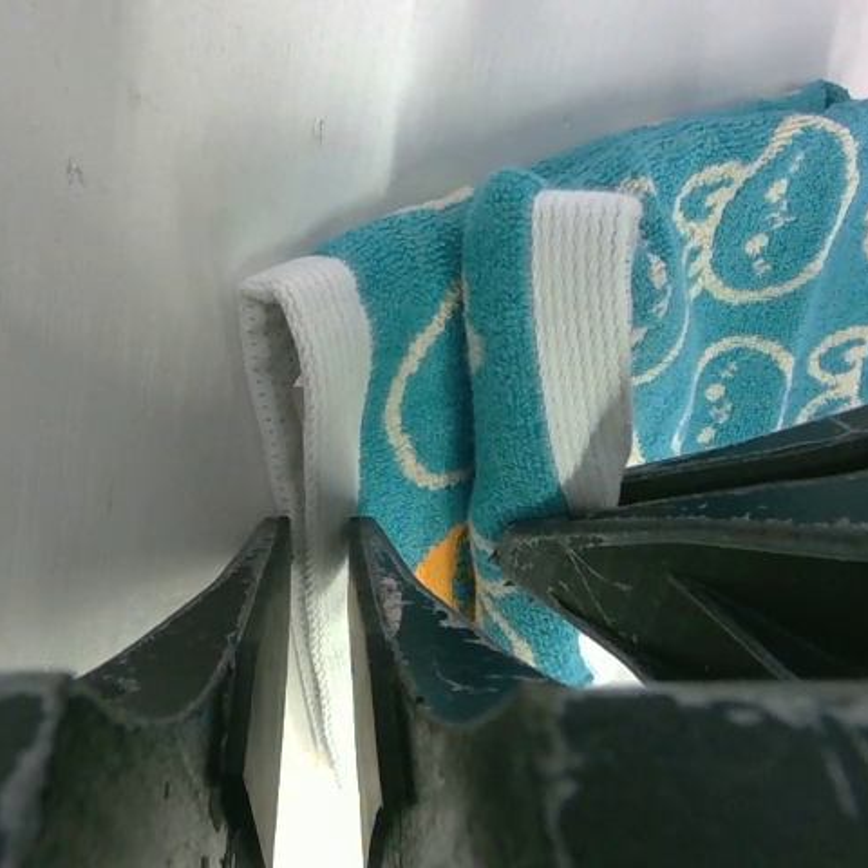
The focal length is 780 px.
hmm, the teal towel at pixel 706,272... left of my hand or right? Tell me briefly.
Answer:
Right, no doubt.
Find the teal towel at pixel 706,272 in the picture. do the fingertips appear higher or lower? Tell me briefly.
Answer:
The fingertips are lower in the picture.
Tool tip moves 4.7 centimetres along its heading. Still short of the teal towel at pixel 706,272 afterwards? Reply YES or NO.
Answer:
YES
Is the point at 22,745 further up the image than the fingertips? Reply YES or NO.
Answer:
NO.
